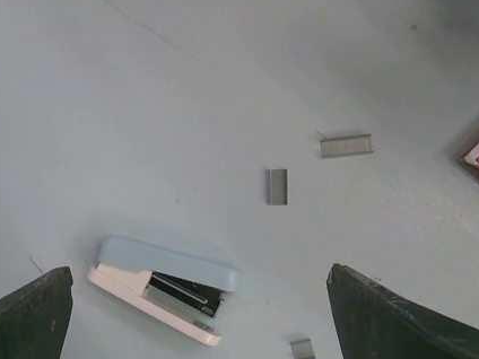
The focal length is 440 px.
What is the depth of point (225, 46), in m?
0.33
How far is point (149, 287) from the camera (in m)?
0.30
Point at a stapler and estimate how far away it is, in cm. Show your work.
Location: (160, 281)
Opposite edges: (101, 249), (218, 305)
Span in pixels = √((218 - 101)² + (305 - 249)²) = 130 px
True span ≈ 9.0 cm
Distance from the camera = focal length × true span / span in pixels = 440 × 9.0 / 130 = 30.5 cm
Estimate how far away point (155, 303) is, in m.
0.30
